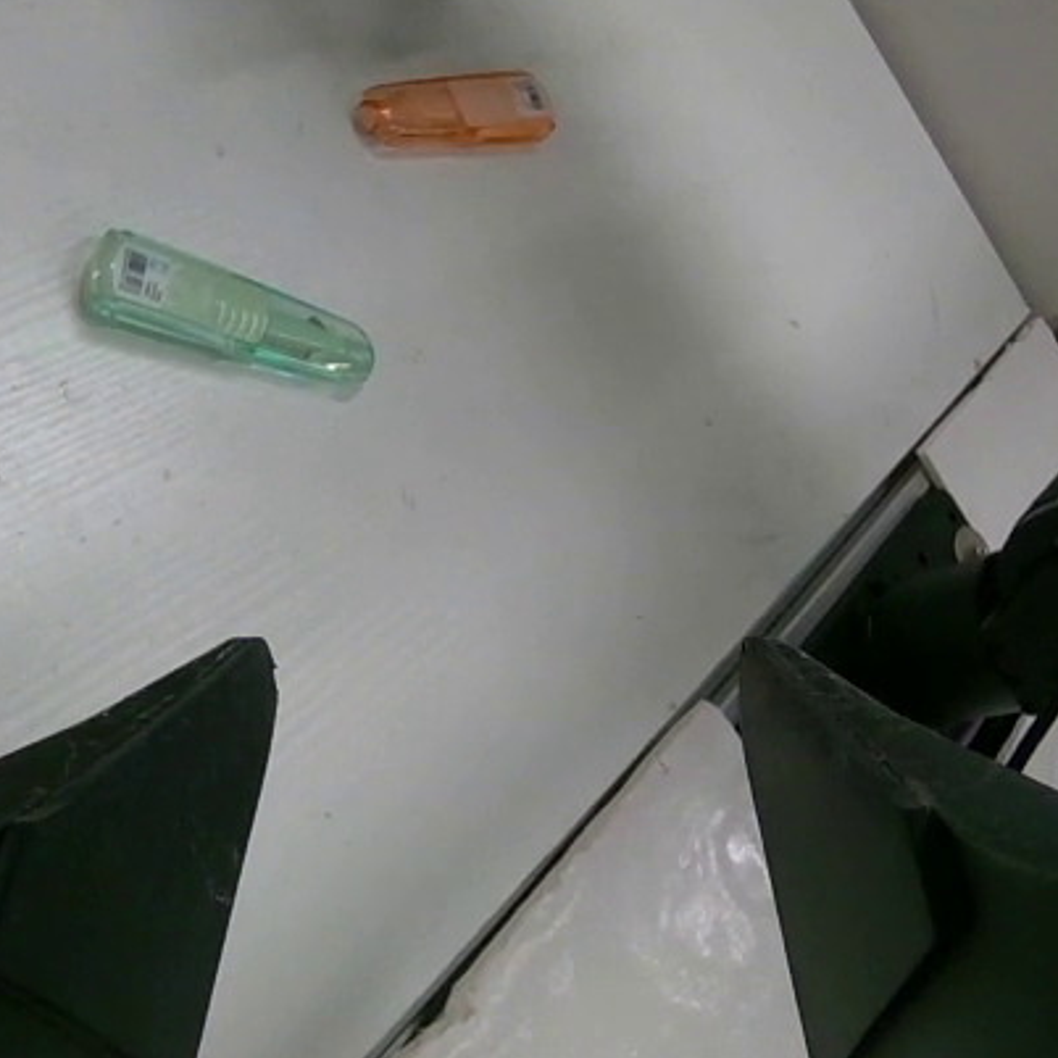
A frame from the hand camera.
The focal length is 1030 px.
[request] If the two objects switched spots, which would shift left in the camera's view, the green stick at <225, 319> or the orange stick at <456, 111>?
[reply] The orange stick
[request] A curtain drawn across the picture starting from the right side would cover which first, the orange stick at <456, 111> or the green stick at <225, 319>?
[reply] The orange stick
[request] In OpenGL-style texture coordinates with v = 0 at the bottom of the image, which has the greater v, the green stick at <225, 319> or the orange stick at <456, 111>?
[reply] The orange stick
